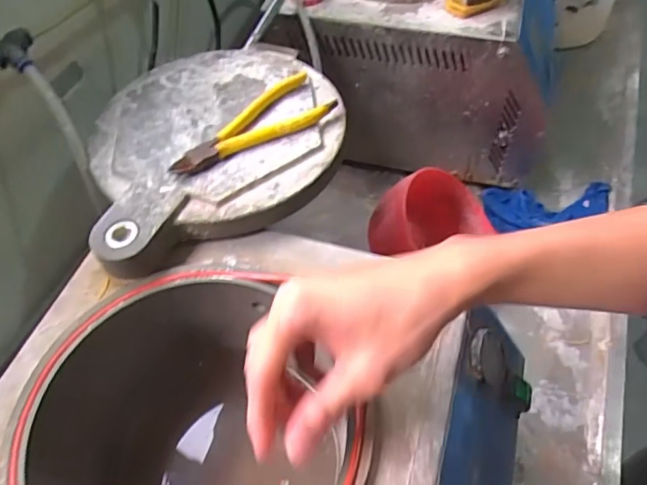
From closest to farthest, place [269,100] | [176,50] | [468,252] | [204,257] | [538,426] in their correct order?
[468,252]
[204,257]
[269,100]
[538,426]
[176,50]

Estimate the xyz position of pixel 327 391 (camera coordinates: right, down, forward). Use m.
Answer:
(0.002, 0.078, 0.266)

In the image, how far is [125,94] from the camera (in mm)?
473

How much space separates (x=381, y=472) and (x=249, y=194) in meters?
0.219

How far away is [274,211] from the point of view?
1.312ft

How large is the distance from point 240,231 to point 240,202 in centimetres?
2.4

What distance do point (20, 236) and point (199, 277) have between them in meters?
0.252

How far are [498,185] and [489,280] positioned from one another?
1.581 ft

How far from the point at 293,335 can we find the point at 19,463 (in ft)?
0.642

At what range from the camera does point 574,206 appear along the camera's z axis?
0.682m

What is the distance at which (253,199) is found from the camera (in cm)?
39.5

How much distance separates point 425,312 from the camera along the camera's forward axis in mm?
257

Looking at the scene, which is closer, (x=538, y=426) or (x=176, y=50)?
(x=538, y=426)

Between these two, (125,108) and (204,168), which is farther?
(125,108)

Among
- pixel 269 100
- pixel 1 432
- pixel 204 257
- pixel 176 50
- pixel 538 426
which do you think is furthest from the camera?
pixel 176 50

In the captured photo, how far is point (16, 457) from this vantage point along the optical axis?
0.310m

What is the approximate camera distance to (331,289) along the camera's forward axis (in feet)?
0.864

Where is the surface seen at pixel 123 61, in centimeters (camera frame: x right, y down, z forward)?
(-24.1, -21.8, 61.1)

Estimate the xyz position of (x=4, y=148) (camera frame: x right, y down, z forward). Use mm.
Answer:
(-298, -88, 475)

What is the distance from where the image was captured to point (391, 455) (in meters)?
0.306

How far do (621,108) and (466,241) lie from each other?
2.241 feet

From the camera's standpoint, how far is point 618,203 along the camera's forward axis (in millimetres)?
705

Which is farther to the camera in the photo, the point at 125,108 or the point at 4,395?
the point at 125,108
